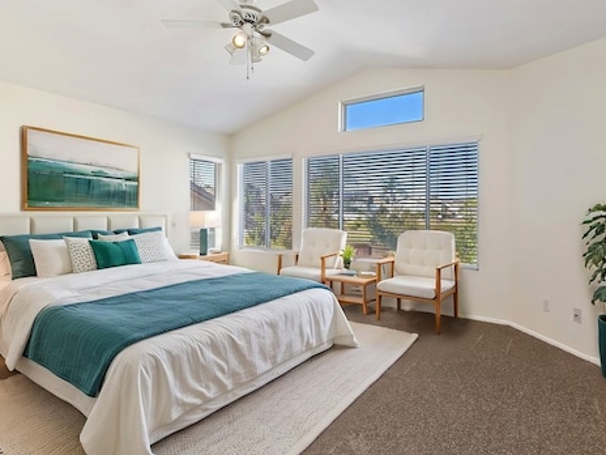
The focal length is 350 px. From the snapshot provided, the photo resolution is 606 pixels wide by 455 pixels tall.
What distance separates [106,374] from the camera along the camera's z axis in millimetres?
1934

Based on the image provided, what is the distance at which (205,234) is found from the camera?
5488 millimetres

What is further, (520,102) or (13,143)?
(13,143)

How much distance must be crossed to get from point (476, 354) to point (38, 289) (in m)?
3.60

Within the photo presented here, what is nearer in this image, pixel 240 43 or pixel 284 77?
pixel 240 43

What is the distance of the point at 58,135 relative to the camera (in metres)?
4.28

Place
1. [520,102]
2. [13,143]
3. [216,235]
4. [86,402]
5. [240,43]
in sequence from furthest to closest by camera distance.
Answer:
[216,235] → [13,143] → [520,102] → [240,43] → [86,402]

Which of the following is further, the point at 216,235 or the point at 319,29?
the point at 216,235

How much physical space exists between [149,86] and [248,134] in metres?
1.92

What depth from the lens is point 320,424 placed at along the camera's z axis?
7.05ft

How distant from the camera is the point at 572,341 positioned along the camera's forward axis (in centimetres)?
294

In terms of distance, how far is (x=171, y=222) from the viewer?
544 cm

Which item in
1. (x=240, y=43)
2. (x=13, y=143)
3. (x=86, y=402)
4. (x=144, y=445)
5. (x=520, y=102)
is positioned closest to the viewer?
(x=144, y=445)

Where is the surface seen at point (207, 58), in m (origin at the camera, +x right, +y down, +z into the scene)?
(-1.03, -1.87, 3.90)

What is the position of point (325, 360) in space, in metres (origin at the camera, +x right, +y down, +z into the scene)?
(0.22, 1.12, 3.02)

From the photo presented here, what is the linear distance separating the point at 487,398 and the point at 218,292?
6.95ft

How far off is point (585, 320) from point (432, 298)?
4.37 feet

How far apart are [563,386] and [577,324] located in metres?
0.83

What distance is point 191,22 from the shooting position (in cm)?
257

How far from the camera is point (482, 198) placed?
12.4ft

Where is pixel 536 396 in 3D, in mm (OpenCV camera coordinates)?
(1624, 1170, 2279)

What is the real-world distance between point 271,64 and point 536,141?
3086 mm

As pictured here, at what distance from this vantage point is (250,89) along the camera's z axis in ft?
15.5
